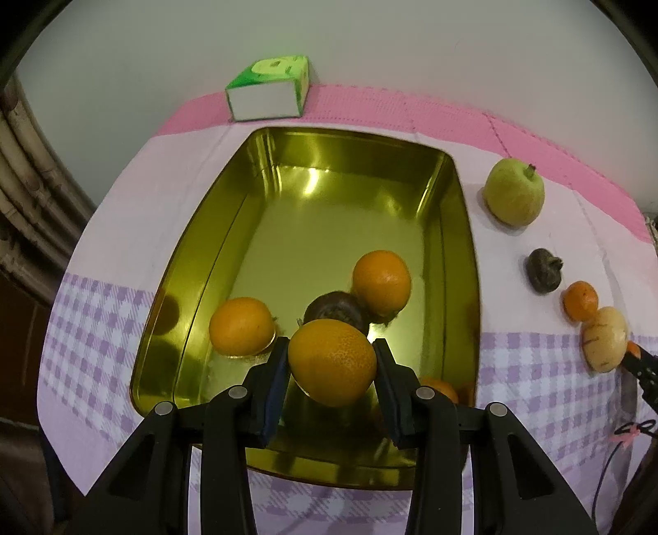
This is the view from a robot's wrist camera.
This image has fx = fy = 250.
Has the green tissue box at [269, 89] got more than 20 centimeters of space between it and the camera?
Yep.
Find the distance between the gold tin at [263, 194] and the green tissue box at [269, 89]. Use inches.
About 6.4 inches.
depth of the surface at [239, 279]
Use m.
About 0.176 meters.
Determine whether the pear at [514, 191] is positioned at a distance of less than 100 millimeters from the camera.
Nope.
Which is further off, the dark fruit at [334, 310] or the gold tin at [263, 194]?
The gold tin.
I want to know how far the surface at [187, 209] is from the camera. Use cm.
About 21.1 centimeters.
